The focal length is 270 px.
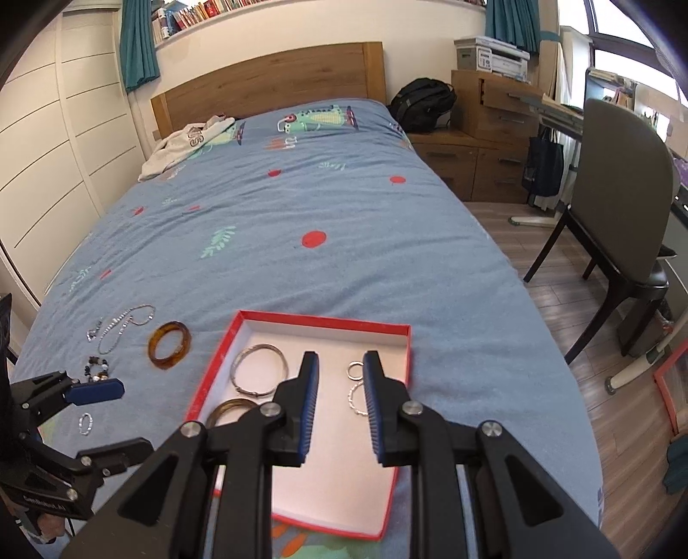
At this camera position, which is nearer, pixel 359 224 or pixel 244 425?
pixel 244 425

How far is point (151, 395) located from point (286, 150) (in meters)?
0.896

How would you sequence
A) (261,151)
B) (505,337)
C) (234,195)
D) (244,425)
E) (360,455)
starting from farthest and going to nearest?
(261,151) > (234,195) > (505,337) > (360,455) > (244,425)

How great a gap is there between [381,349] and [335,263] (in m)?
0.165

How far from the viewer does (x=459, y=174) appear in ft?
4.416

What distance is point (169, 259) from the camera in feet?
1.528

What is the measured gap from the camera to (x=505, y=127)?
3.538 ft

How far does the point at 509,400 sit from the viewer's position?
0.217 metres

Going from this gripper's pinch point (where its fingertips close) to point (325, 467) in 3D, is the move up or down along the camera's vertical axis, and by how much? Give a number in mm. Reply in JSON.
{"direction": "down", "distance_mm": 127}

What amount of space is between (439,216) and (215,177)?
727 millimetres

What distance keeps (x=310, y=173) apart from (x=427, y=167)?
0.365 m

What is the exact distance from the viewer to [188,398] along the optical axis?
25.8cm

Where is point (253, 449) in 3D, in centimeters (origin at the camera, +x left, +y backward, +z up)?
(2.3, -5.9, -4.3)

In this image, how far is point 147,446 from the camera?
10.7cm

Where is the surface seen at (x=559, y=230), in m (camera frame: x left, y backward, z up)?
(-0.822, -0.715, 0.221)

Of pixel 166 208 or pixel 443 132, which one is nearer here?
pixel 166 208

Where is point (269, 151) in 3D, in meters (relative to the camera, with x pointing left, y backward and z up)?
(0.271, -0.893, 0.534)

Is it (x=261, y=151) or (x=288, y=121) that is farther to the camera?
(x=288, y=121)

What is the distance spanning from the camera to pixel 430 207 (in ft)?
1.677

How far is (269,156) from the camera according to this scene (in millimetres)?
844

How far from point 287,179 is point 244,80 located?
3.931 ft

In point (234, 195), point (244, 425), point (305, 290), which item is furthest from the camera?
point (234, 195)

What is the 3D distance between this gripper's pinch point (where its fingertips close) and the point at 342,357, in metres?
0.159

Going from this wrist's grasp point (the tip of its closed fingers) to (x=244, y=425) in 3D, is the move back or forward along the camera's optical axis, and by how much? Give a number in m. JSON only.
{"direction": "back", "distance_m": 0.061}

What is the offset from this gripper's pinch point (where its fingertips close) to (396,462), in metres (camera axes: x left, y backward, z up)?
(-0.016, 0.063, -0.015)

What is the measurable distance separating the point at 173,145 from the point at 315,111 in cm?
81.1

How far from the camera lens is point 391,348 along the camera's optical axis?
0.280 m
